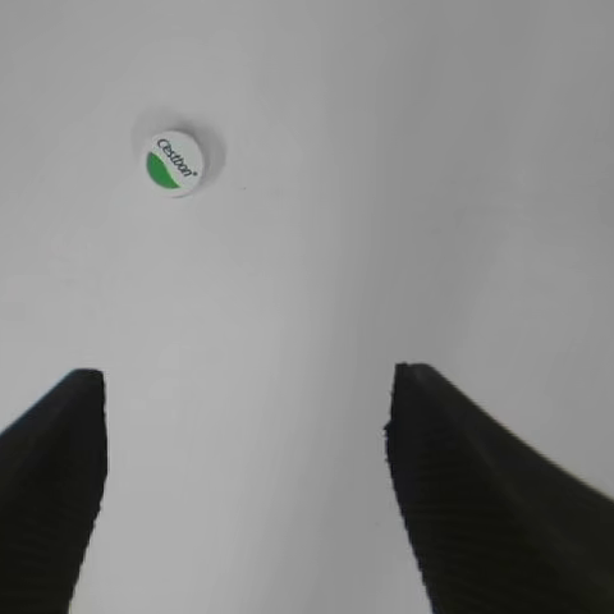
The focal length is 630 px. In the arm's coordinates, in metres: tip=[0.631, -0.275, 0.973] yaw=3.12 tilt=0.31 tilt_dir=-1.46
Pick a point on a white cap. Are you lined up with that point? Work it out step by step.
White cap: pixel (172, 154)
Where the gripper would land: (258, 290)
Error right in the image ≈ -0.039 m
Error up in the image ≈ 0.063 m
Image right, in the arm's axes = (cos(yaw), sin(yaw)) = (cos(3.12), sin(3.12)) = (-1.000, 0.022)
Image up, in the arm's axes = (-sin(yaw), cos(yaw)) = (-0.022, -1.000)
Move = error right × image right + error up × image up = -0.039 × (-1.000, 0.022) + 0.063 × (-0.022, -1.000) = (0.038, -0.064) m
New position = tip + move = (0.631, -0.275) + (0.038, -0.064) = (0.669, -0.339) m
Distance to move = √(0.038² + (-0.064)²) = 0.074 m
Lined up (within 0.02 m)? 0.074 ≥ 0.02, so no
